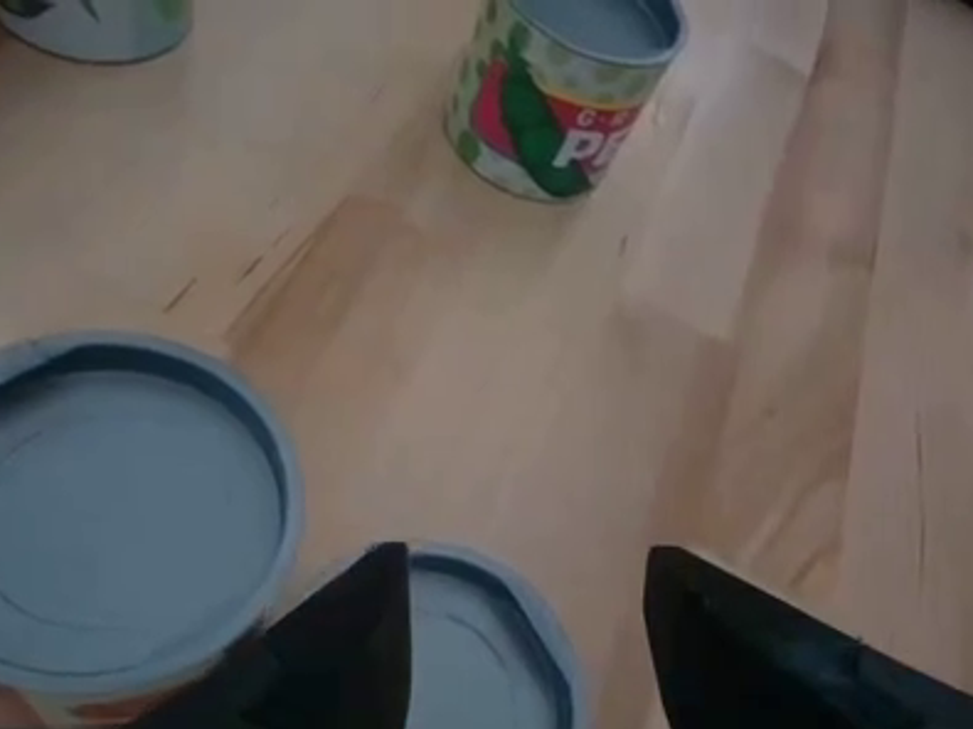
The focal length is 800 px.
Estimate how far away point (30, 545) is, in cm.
13.0
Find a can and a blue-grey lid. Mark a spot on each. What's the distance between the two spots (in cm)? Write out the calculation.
Can: at (570, 57), depth ≈ 23.5 cm
Blue-grey lid: at (87, 513), depth ≈ 13.5 cm
Gap in the image plane ≈ 15.8 cm
Depth gap = 23.5 - 13.5 = 10.0 cm
Straight-line distance = sqrt(gap in the image plane^2 + depth gap^2) = sqrt(15.8^2 + 10.0^2) = 18.7 cm
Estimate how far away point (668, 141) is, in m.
0.320
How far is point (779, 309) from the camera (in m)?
0.292
